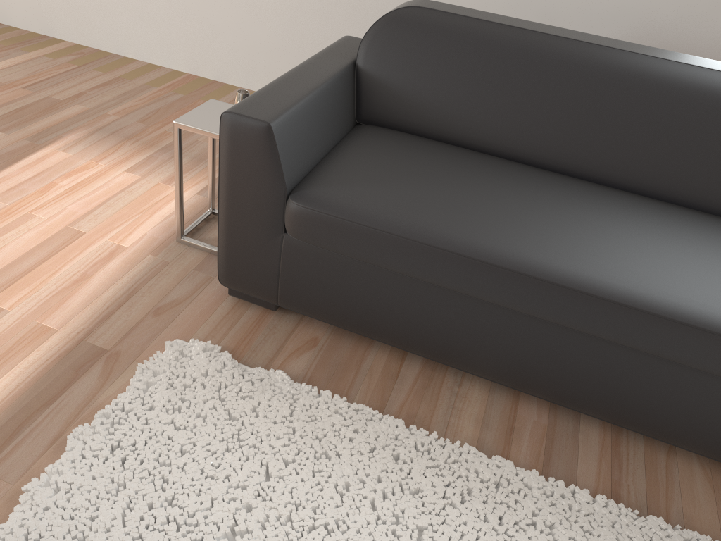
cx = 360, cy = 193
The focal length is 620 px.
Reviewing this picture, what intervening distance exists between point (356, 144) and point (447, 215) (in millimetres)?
456

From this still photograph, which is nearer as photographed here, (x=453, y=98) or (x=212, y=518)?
(x=212, y=518)

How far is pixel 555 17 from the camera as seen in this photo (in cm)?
278

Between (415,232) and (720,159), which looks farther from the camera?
(720,159)

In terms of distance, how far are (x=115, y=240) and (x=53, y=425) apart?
0.77m

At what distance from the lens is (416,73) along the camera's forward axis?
6.77 ft

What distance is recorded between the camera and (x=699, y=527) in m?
1.49

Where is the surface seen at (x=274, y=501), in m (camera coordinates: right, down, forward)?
(-0.19, 0.68, 1.38)

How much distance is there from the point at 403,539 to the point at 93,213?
5.19 ft

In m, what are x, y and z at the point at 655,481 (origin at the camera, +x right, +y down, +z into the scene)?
(0.76, 0.74, 1.59)

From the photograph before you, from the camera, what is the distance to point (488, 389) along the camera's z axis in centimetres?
179

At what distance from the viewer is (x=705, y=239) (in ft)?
5.66

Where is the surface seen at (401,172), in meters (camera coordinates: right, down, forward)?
(0.12, -0.06, 1.84)

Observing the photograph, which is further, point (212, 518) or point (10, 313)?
point (10, 313)

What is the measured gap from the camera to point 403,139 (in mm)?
2046

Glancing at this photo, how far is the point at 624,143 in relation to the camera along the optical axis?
190cm

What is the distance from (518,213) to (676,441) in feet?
2.33

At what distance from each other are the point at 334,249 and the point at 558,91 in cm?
88

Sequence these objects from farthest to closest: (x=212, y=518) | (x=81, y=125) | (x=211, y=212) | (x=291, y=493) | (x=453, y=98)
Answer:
(x=81, y=125), (x=211, y=212), (x=453, y=98), (x=291, y=493), (x=212, y=518)

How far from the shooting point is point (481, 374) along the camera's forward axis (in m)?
1.74

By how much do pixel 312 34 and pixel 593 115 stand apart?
172 cm

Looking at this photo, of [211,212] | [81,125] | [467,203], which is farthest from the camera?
[81,125]

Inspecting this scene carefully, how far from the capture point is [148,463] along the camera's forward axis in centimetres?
141
